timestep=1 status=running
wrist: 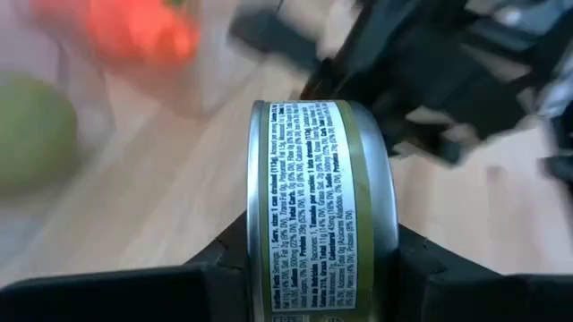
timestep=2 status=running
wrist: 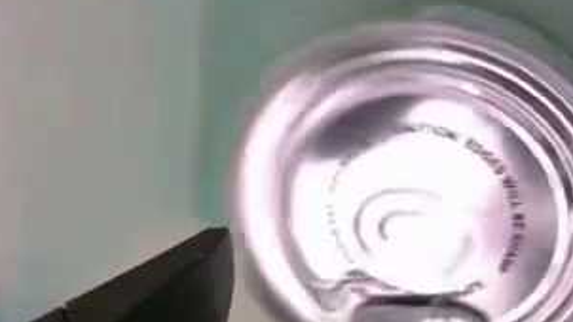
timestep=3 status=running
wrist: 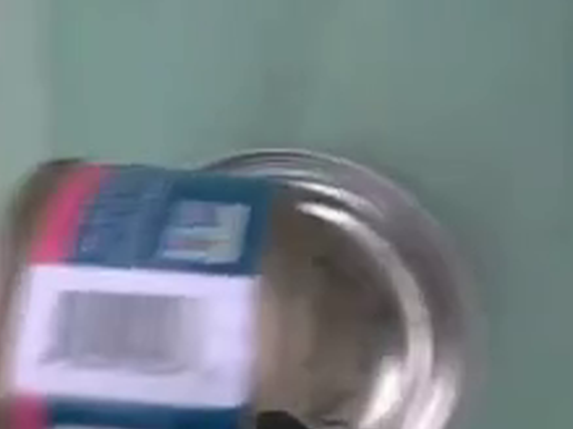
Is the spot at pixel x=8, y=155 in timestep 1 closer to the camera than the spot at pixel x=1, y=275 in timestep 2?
Yes.

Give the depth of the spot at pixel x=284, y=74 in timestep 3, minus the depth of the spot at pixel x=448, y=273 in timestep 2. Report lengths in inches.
3.6 in.

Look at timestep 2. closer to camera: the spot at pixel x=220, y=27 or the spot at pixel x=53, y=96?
The spot at pixel x=220, y=27.

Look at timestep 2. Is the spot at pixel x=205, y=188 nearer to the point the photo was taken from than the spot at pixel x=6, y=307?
Yes.

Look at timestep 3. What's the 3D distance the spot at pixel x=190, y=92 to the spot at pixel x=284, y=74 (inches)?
~1.0 in.

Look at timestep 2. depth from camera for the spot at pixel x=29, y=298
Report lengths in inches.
~9.0 in.

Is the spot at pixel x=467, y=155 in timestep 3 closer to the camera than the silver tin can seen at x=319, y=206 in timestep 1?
No.

